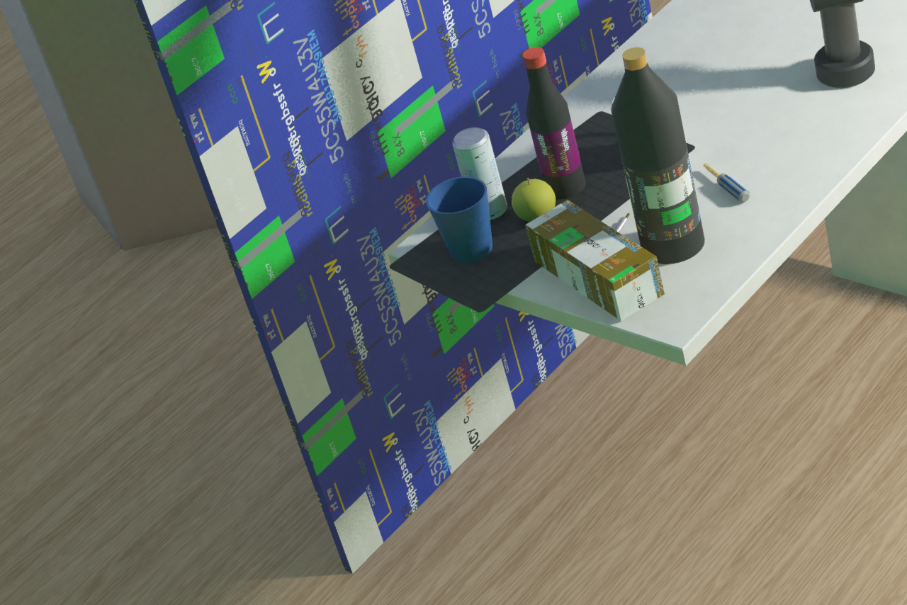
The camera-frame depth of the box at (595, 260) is 9.0 ft.
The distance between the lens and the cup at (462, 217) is 9.4 ft.
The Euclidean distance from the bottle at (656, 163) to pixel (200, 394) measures 5.6 ft.
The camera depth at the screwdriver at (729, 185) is 9.5 ft.
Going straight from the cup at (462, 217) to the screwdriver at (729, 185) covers 1.2 ft.
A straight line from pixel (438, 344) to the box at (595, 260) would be 3.2 ft long.
